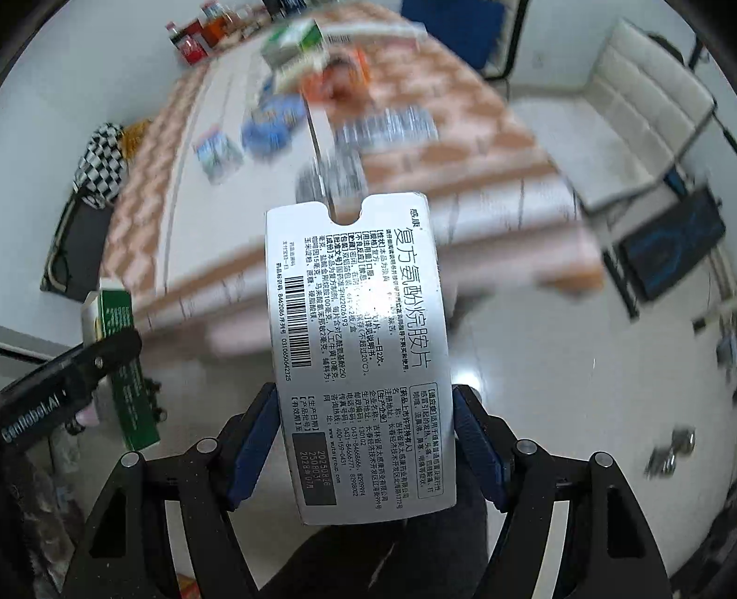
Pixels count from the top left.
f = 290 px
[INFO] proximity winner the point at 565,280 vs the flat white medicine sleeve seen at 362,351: The flat white medicine sleeve seen at 362,351.
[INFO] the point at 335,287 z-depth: 105 mm.
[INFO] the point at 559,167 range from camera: 554 mm.
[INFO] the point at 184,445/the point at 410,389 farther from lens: The point at 184,445.
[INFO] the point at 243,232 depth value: 263 mm.
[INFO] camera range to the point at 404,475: 94 mm.
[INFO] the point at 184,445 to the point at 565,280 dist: 1361 mm.
